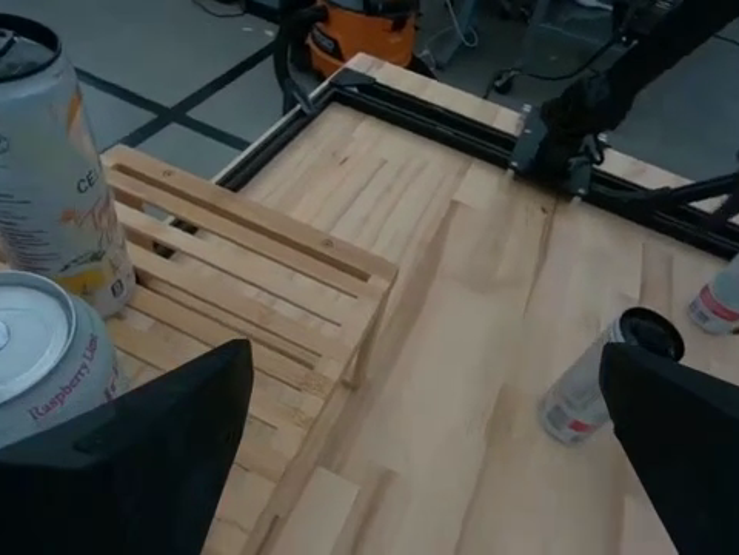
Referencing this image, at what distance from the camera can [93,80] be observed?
86.63 inches

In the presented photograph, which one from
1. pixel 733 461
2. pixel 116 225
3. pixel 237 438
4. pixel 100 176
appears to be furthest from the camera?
pixel 116 225

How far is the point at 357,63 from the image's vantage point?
2.969 feet

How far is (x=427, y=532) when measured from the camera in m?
0.416

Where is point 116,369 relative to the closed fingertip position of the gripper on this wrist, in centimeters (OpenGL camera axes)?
(-11.0, -1.5, -8.2)

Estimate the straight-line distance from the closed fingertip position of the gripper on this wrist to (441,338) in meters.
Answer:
0.446

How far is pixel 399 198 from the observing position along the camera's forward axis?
68.9cm

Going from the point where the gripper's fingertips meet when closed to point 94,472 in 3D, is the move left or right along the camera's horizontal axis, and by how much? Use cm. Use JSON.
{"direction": "left", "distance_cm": 4.6}

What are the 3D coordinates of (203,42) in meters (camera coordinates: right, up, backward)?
(-0.834, 1.186, -2.554)

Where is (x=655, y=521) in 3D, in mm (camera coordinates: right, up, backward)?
(268, -229, -449)

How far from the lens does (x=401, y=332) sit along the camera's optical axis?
546 mm

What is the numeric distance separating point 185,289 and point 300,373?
0.097m

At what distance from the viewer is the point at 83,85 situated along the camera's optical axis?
2171 mm

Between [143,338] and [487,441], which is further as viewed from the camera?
[487,441]

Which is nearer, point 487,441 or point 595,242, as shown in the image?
point 487,441

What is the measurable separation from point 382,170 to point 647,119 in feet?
8.550

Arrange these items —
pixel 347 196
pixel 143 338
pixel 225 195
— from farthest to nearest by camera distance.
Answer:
pixel 347 196, pixel 225 195, pixel 143 338

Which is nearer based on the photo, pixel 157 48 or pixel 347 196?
pixel 347 196

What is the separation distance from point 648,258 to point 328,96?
0.546m

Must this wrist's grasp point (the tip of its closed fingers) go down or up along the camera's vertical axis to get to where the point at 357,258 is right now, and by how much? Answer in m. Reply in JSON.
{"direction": "up", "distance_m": 0.034}

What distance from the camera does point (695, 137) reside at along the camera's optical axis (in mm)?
2664

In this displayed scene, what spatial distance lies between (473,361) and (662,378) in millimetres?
460

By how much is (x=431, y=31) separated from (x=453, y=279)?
2.782 metres

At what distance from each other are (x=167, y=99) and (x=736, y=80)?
3580 millimetres

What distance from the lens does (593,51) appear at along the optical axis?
120.19 inches

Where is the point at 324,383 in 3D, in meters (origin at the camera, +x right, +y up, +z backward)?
(-0.027, -0.064, -0.304)

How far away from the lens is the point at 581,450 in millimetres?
485
